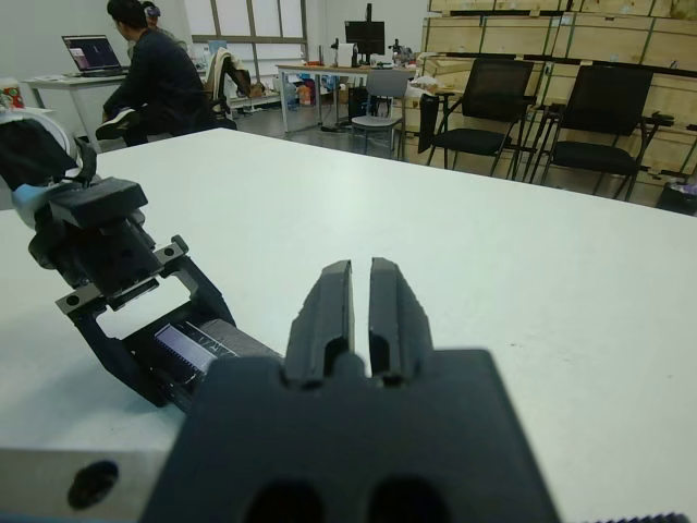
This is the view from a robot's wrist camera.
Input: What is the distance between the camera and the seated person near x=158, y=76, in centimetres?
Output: 195 cm
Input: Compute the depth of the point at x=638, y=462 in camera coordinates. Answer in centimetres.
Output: 19 cm
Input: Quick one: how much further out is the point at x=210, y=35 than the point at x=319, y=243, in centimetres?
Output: 352 cm
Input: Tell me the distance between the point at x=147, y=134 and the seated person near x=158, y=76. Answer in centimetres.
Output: 38 cm
